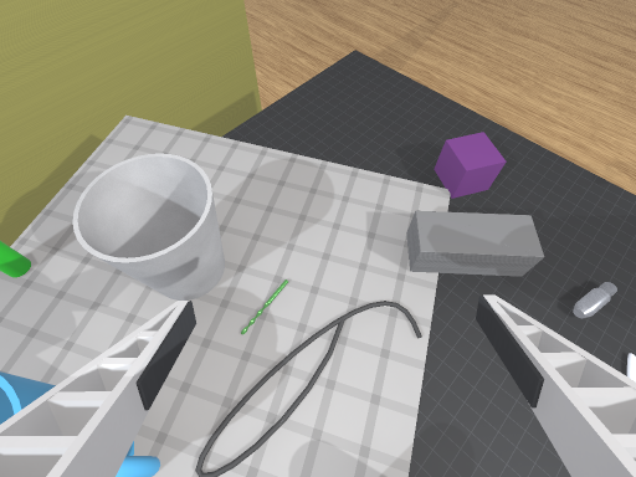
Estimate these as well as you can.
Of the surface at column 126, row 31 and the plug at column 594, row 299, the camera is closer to the plug at column 594, row 299.
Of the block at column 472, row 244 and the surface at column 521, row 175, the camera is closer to the block at column 472, row 244.
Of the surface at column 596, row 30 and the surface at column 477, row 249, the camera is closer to the surface at column 477, row 249.
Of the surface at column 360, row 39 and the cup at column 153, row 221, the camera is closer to the cup at column 153, row 221.
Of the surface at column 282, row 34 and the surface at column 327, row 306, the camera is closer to the surface at column 327, row 306.
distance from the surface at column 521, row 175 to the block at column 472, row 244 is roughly 0.142 metres
